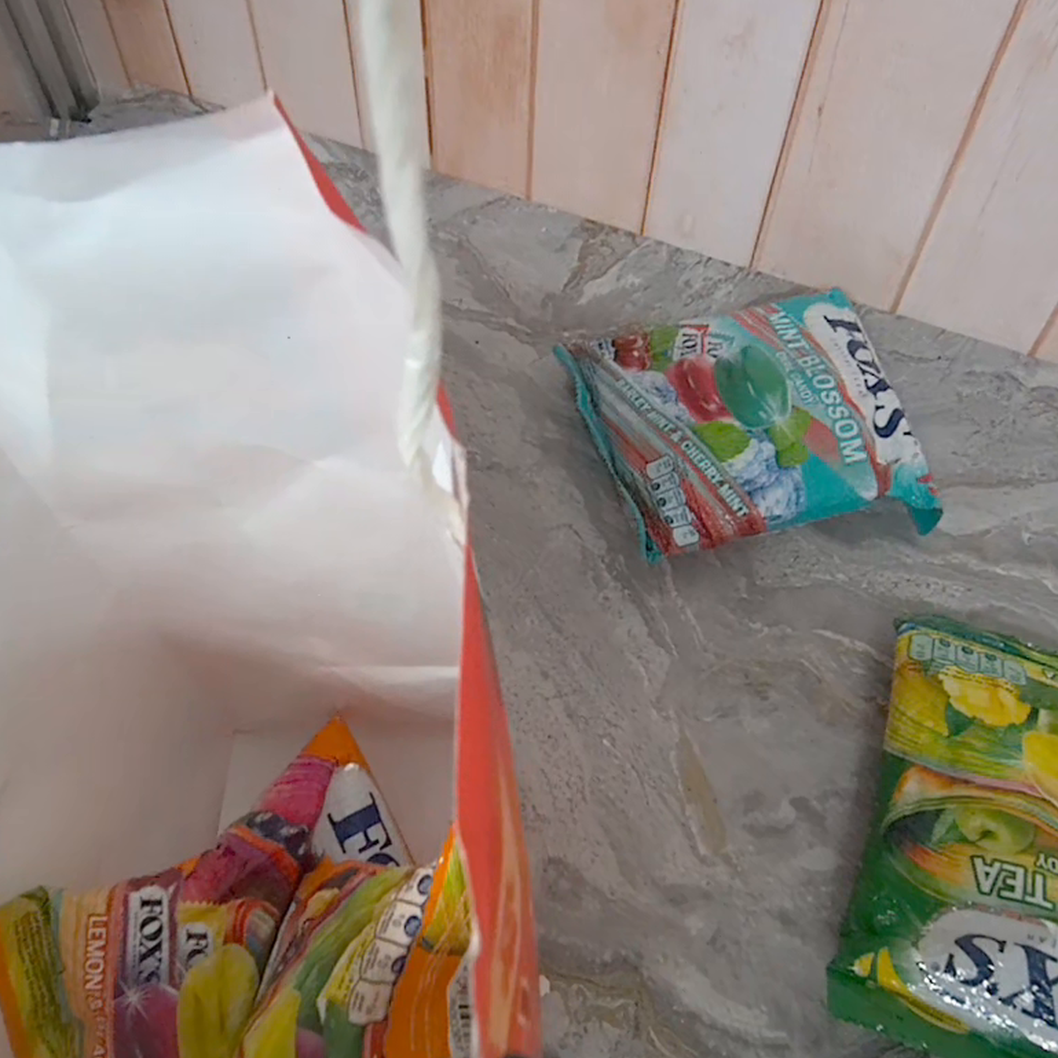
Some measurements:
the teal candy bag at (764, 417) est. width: 13 centimeters
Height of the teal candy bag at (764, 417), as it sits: 4 centimeters
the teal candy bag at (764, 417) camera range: 41 centimeters
